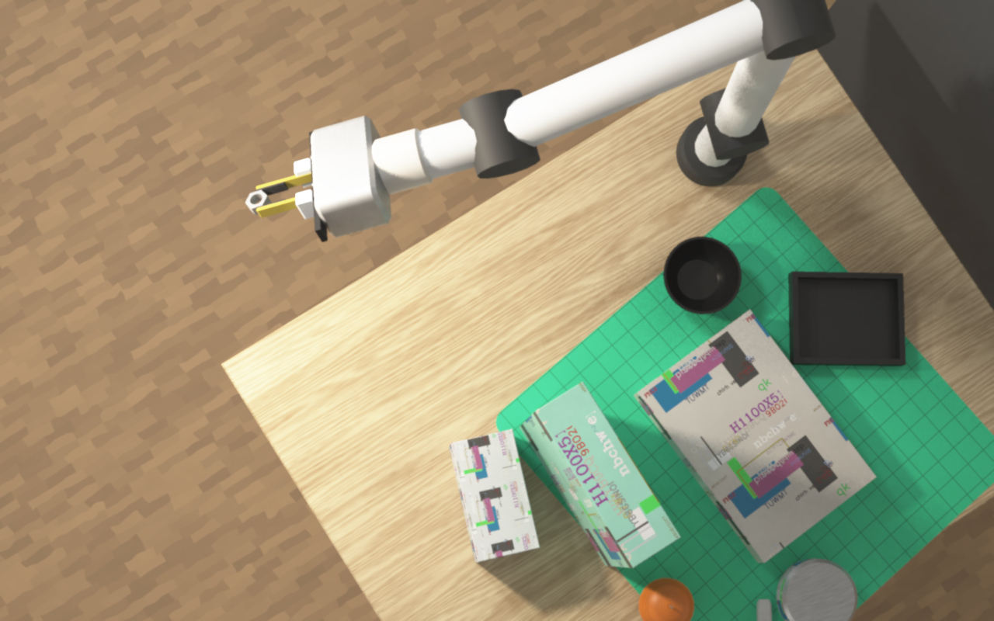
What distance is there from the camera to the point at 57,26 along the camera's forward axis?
263.1cm

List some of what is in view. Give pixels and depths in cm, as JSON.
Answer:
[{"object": "can", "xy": [816, 592], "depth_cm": 179.8}, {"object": "nut", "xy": [256, 198], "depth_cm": 152.6}]

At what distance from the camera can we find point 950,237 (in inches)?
87.44

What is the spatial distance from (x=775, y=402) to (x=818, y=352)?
0.090m

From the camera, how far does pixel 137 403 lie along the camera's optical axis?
2553mm

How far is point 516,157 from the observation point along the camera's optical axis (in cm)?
145.2

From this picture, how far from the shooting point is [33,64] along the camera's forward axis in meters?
2.620

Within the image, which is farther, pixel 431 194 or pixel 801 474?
pixel 431 194

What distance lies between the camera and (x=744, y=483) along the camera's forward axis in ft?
5.942

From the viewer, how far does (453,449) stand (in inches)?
69.27

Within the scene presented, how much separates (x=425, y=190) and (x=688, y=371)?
0.907 metres

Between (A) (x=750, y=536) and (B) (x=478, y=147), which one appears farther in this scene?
(A) (x=750, y=536)

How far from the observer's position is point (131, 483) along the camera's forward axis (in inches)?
99.77

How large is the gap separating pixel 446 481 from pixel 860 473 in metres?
0.464

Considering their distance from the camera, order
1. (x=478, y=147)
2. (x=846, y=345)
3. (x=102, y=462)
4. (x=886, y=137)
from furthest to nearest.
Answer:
(x=102, y=462), (x=886, y=137), (x=846, y=345), (x=478, y=147)

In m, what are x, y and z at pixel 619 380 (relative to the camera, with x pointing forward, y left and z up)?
(1.855, -0.139, -0.080)

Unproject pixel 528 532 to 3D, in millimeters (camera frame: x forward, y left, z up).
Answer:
(1752, -34, -238)

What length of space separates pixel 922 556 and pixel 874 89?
0.824 meters
